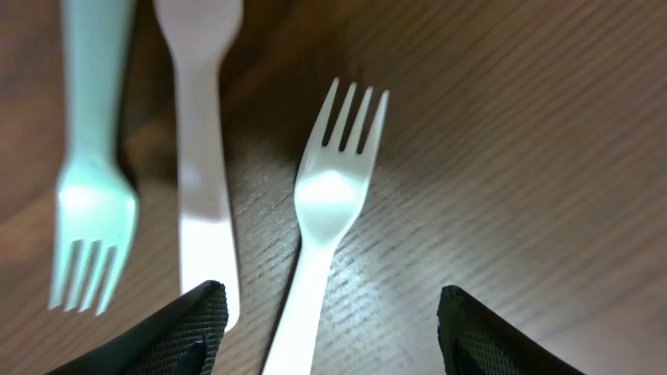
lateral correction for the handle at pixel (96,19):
left
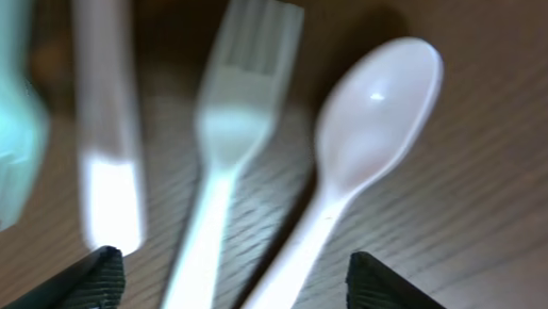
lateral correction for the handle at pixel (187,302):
left
